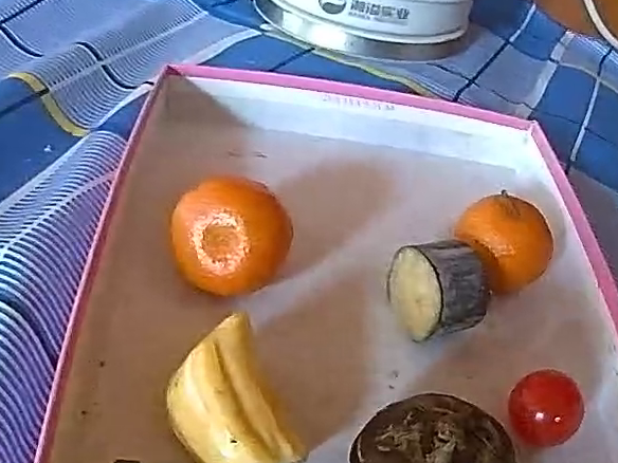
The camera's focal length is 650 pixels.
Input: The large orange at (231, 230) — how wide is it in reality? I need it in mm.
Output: 41 mm
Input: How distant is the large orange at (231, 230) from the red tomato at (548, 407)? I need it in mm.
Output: 118 mm
